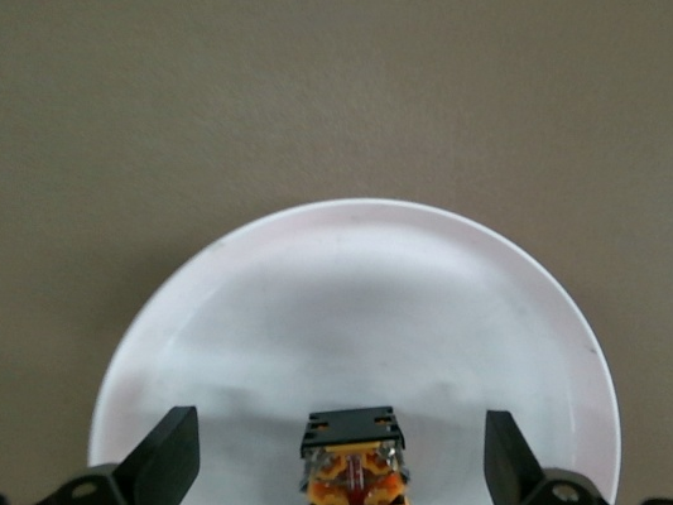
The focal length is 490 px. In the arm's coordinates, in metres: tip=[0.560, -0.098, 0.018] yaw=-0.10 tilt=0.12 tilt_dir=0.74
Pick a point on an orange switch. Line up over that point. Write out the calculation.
Orange switch: at (352, 476)
Going straight down, the gripper lands at: (345, 415)
Offset right in the image ≈ 0.002 m
Offset up in the image ≈ -0.014 m
Image right, in the arm's axes = (cos(yaw), sin(yaw)) = (cos(-0.10), sin(-0.10)) = (0.995, -0.100)
Image up, in the arm's axes = (-sin(yaw), cos(yaw)) = (0.100, 0.995)
Move = offset right × image right + offset up × image up = 0.002 × (0.995, -0.100) + (-0.014) × (0.100, 0.995) = (0.001, -0.014) m
Target = tip + move = (0.560, -0.098) + (0.001, -0.014) = (0.561, -0.112) m
Distance to move = √(0.001² + (-0.014)²) = 0.014 m
Already lined up (within 0.02 m)? 0.014 < 0.02, so yes
